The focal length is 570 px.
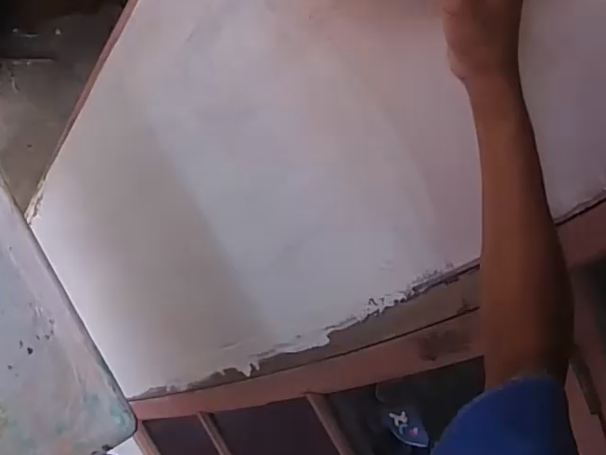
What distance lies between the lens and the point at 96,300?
118.8 centimetres

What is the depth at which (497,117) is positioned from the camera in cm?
35.1

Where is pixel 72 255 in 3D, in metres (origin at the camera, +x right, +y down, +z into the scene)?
(-0.503, 0.071, 1.193)

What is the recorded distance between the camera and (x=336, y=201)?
63.9 cm

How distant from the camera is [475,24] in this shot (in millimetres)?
325

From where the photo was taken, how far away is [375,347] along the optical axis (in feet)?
2.293

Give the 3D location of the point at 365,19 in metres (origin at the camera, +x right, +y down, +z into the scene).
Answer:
(0.066, -0.193, 0.519)

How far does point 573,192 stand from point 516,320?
0.138m

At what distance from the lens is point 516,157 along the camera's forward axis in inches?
14.05

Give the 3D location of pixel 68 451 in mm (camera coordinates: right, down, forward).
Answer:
(-174, 187, 408)

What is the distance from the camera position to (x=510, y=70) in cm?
34.2

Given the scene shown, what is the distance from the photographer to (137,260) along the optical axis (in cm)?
99.8

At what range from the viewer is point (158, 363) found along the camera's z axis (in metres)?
1.098
